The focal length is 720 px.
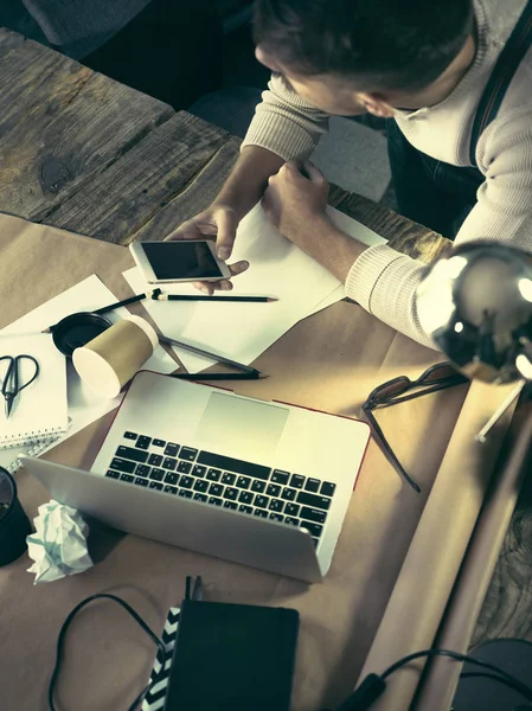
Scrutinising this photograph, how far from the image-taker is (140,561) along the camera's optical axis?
2.97 feet

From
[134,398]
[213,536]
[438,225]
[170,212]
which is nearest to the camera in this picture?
[213,536]

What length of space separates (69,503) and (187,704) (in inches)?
11.3

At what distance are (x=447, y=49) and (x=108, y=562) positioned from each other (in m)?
0.75

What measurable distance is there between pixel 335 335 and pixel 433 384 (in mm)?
160

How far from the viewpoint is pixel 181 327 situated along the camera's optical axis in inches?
42.5

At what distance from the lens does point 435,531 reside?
0.86 metres

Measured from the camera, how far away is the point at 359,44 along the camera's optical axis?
2.67ft

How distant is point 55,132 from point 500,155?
30.6 inches

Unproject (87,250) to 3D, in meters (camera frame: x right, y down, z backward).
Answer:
(-0.29, -0.17, -1.17)

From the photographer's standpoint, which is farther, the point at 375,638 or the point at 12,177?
the point at 12,177

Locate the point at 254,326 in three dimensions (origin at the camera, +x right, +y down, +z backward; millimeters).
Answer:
(-18, -43, -1072)

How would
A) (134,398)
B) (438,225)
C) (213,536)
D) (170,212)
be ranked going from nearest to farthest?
(213,536), (134,398), (170,212), (438,225)

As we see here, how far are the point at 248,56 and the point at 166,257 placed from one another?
1.74 m

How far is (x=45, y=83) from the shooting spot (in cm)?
135

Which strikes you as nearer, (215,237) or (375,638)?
(375,638)

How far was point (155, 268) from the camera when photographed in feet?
3.57

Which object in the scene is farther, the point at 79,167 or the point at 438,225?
the point at 438,225

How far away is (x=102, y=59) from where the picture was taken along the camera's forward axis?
1.78m

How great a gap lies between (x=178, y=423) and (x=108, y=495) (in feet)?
0.66

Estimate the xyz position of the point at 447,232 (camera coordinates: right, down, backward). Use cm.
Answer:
(41, -28, -163)

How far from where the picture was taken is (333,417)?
3.21 ft

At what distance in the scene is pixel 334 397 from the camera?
3.30 feet
